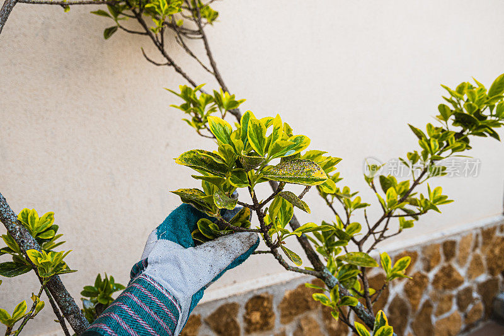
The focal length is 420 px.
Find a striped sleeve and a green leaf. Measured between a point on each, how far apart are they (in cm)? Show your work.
Striped sleeve: pixel (138, 312), depth ≈ 42.5 cm
Green leaf: pixel (297, 173), depth ≈ 39.6 cm
Gap across the image ≈ 21.2 cm
Depth gap = 42.5 − 39.6 = 2.9 cm
Total distance = √(gap across the image² + depth gap²) = √(21.2² + 2.9²) = 21.4 cm
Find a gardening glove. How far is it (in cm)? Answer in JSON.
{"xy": [172, 277], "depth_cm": 46.9}
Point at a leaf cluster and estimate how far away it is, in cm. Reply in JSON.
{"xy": [99, 296], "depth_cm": 61.2}
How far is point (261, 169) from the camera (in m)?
0.40
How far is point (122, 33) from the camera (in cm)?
83.8
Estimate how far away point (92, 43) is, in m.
0.81
